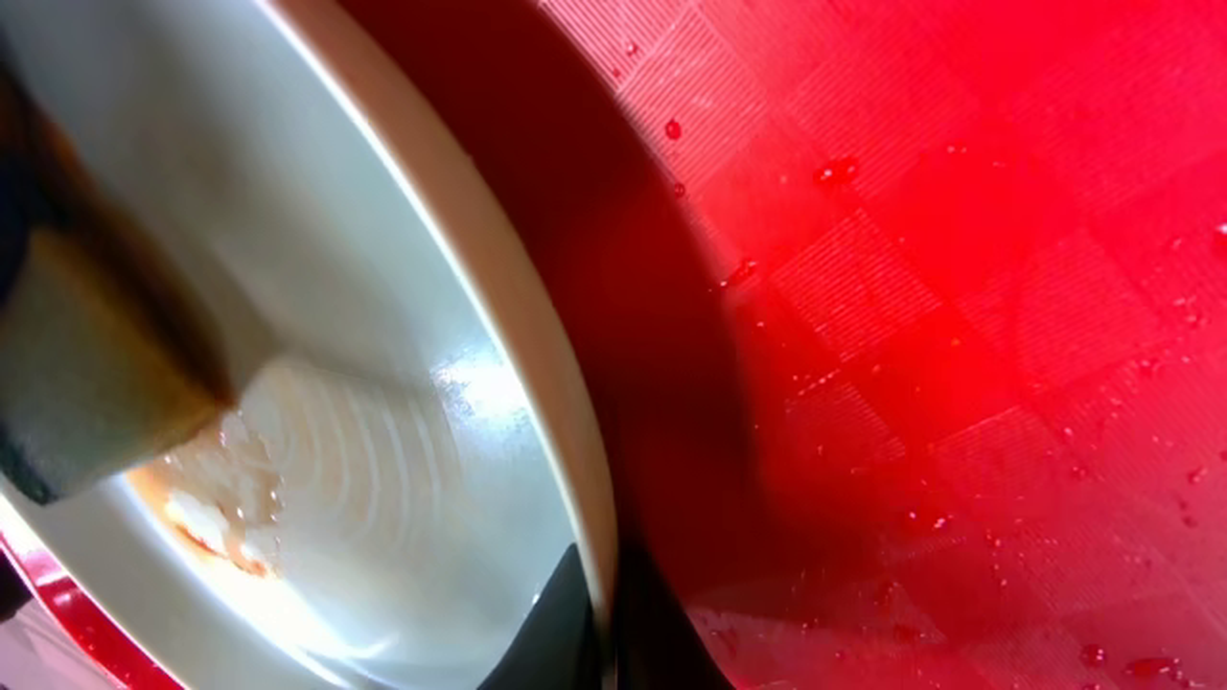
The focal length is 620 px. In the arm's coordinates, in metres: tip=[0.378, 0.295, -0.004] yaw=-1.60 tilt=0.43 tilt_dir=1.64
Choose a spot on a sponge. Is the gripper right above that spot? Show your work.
Sponge: at (96, 365)
Where the gripper would land: (614, 557)
Offset right in the image ≈ -0.095 m
Offset up in the image ≈ 0.019 m
Image right, in the arm's axes = (cos(yaw), sin(yaw)) = (cos(-1.60), sin(-1.60)) = (-0.029, -1.000)
Image up, in the arm's axes = (-sin(yaw), cos(yaw)) = (1.000, -0.029)
Move = offset right × image right + offset up × image up = -0.095 × (-0.029, -1.000) + 0.019 × (1.000, -0.029) = (0.022, 0.094) m
Goal = tip + move = (0.378, 0.295) + (0.022, 0.094) = (0.400, 0.389) m
Length of the move = √(0.022² + 0.094²) = 0.097 m
Lined up (within 0.02 m)? 0.097 ≥ 0.02, so no
